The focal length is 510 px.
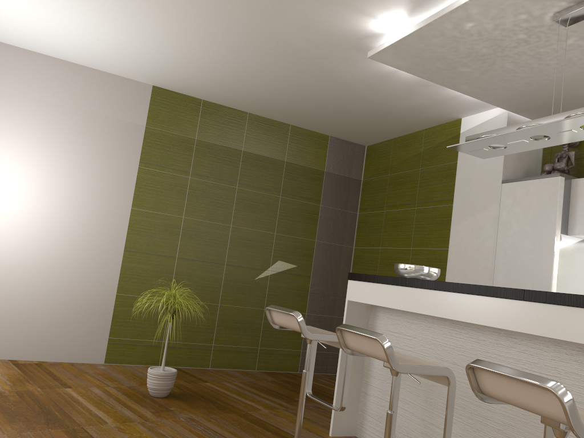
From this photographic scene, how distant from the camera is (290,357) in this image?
5628 millimetres

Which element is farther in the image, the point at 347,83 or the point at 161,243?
the point at 161,243

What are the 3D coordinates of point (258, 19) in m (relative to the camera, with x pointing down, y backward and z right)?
(-1.37, -3.46, -0.23)

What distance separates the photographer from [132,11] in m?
3.59

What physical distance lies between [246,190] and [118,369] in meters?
2.18

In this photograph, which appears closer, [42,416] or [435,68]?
[42,416]

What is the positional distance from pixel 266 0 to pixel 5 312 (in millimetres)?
3439

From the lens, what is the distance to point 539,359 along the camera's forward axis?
95.2 inches

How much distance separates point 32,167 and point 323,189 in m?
3.02

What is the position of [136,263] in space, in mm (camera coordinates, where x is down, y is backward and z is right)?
(437, -4932, -1521)

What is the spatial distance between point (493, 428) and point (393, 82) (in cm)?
275

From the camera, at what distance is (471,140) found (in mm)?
3171

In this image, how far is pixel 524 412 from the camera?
2439mm

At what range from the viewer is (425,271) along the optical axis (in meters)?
3.34

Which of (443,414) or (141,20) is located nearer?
(443,414)

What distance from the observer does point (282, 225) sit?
222 inches

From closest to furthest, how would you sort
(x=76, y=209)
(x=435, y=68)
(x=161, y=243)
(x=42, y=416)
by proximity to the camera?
(x=42, y=416), (x=435, y=68), (x=76, y=209), (x=161, y=243)

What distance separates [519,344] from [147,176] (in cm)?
372

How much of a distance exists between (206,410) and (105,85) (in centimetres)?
315

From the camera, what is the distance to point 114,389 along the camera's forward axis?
12.9 ft

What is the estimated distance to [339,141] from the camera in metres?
6.03

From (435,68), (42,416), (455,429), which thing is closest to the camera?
(455,429)

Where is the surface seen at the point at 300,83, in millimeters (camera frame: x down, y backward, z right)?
(-1205, -4501, 79)
